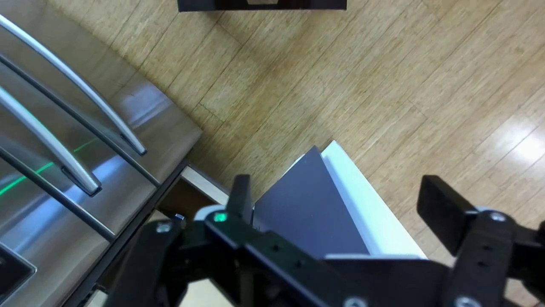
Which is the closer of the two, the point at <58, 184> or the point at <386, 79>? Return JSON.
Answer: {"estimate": "point at <58, 184>"}
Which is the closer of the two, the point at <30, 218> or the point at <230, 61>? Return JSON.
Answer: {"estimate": "point at <30, 218>"}
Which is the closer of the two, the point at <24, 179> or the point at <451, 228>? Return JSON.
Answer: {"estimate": "point at <451, 228>"}
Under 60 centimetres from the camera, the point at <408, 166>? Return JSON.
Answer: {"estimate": false}
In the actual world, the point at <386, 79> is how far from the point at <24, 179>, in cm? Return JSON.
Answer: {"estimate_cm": 131.0}
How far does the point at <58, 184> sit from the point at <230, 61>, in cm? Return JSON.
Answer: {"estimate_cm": 91.8}
